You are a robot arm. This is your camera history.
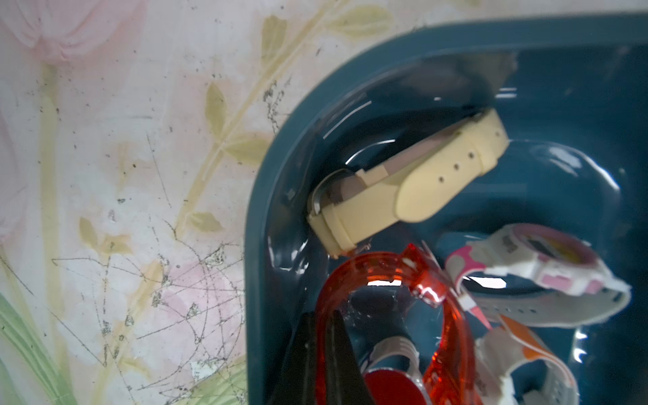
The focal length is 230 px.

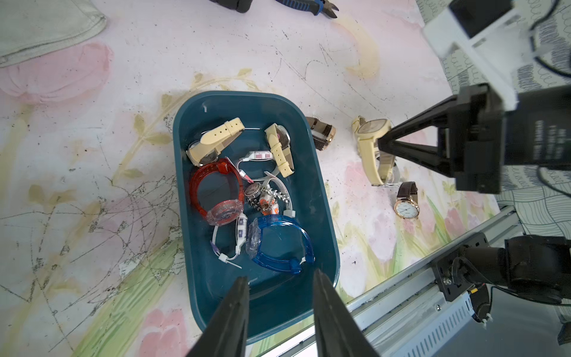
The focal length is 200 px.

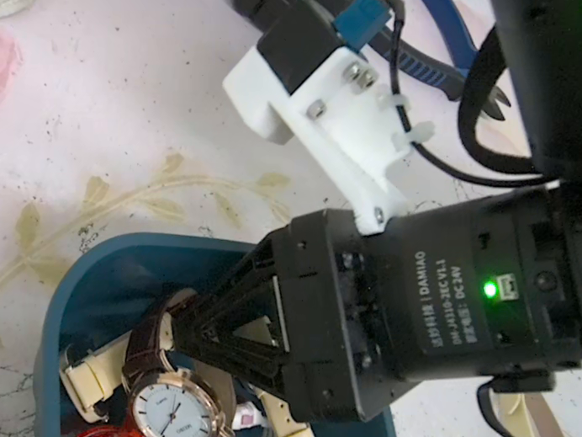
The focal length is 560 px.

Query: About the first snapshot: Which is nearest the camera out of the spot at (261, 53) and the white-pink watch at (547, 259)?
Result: white-pink watch at (547, 259)
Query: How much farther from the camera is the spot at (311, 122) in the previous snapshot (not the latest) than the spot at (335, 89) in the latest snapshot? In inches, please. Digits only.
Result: 4.2
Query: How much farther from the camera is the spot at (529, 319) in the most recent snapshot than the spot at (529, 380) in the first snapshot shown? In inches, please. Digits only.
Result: 2.9
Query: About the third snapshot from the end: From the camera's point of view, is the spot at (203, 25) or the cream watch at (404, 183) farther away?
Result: spot at (203, 25)
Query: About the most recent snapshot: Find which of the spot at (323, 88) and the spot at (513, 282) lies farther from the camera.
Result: spot at (323, 88)
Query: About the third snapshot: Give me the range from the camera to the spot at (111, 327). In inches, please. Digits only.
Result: 10.0
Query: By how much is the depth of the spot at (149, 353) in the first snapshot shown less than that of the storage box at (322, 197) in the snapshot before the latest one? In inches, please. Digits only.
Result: 4.0
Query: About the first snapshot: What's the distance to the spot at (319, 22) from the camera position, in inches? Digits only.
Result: 4.3
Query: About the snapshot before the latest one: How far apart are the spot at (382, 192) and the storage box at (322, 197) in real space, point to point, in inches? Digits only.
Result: 7.5
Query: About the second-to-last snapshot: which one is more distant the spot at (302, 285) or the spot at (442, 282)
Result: spot at (442, 282)
